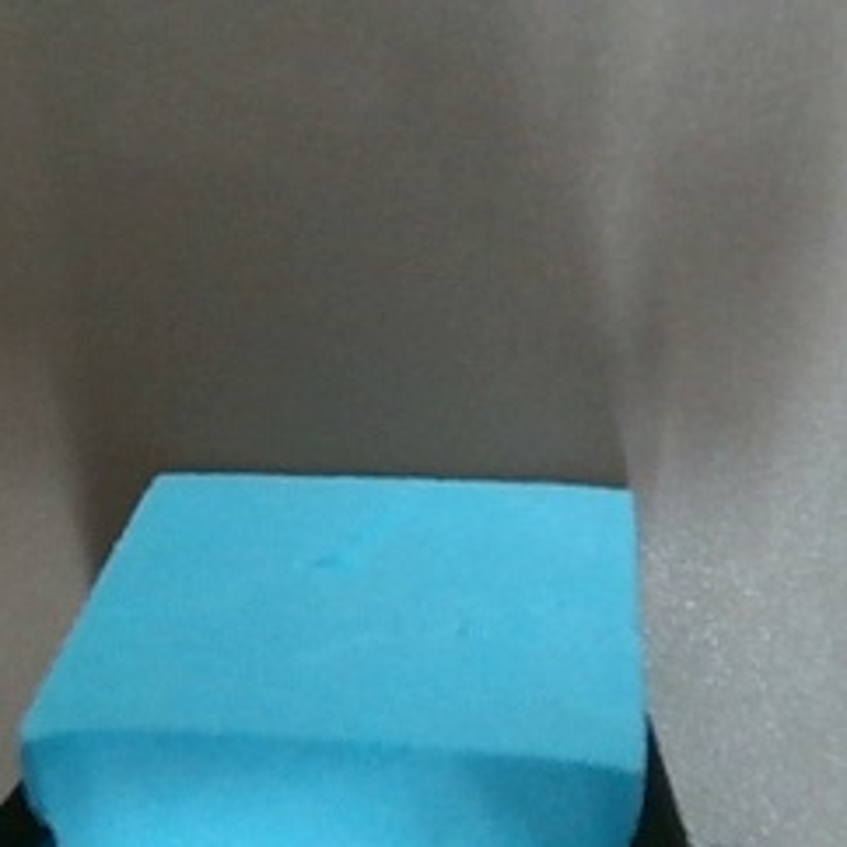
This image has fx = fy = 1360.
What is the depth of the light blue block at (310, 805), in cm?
12.4
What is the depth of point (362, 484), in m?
0.173
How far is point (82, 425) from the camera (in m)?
0.177
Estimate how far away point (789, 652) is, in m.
0.179
